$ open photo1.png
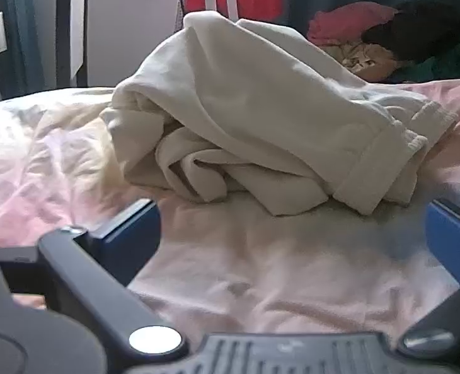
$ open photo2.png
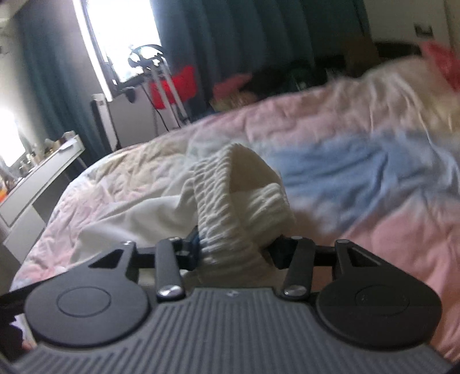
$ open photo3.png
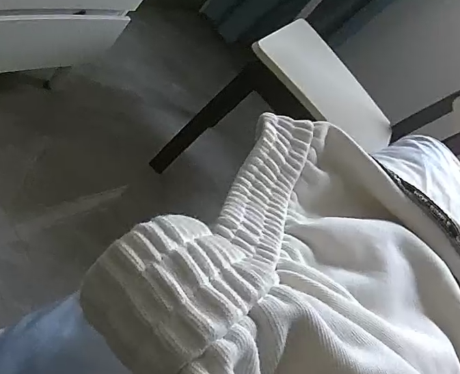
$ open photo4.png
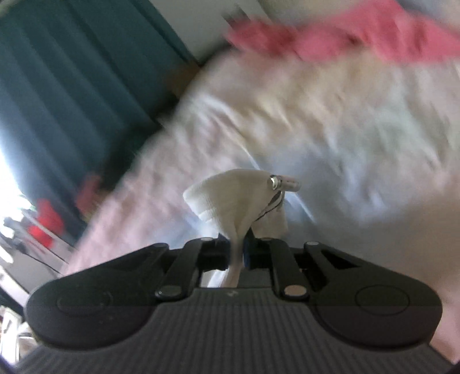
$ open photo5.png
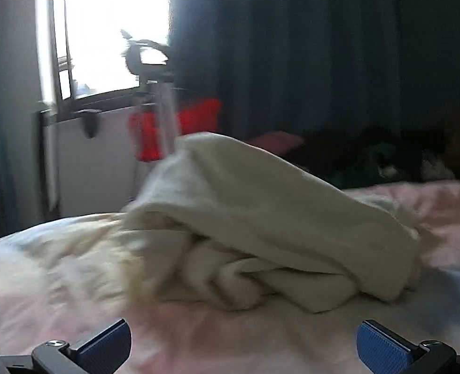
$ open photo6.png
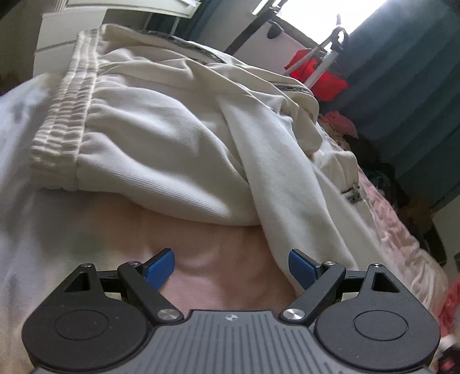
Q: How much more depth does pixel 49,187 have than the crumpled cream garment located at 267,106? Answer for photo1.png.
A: Along the depth axis, pixel 49,187 lies beyond the crumpled cream garment located at 267,106 by 6.9 centimeters.
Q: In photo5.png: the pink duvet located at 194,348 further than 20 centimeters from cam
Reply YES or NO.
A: YES
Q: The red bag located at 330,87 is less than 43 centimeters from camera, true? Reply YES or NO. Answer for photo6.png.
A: NO
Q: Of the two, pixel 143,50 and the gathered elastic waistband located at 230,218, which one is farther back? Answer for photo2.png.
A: Of the two, pixel 143,50 and the gathered elastic waistband located at 230,218, the farther is pixel 143,50.
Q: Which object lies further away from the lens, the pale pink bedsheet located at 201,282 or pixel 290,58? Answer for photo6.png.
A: Ranking the pale pink bedsheet located at 201,282 and pixel 290,58 by depth, the farther comes out as pixel 290,58.
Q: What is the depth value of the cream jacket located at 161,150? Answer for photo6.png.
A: The camera sees the cream jacket located at 161,150 at a depth of 16.0 centimeters.
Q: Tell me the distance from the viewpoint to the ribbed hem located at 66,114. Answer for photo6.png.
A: The camera is separated from the ribbed hem located at 66,114 by 11.6 centimeters.
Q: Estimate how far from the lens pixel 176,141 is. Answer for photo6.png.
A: Seen from the camera, pixel 176,141 lies at a depth of 16.8 centimeters.
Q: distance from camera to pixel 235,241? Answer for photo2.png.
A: In camera coordinates, pixel 235,241 has a depth of 10.6 centimeters.
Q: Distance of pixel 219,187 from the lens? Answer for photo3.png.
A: From the lens, pixel 219,187 is about 135.3 centimeters away.
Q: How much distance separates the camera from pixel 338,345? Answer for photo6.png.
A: The distance between the lens and pixel 338,345 is 4.2 centimeters.
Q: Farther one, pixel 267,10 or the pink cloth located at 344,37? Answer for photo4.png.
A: Comparing how far pixel 267,10 and the pink cloth located at 344,37 are from the camera, the farther is pixel 267,10.
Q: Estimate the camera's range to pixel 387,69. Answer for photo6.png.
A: The estimated depth of pixel 387,69 from the camera is 107.7 centimeters.
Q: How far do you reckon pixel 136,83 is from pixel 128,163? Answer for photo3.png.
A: From pixel 136,83 to pixel 128,163 it is 30.9 centimeters.
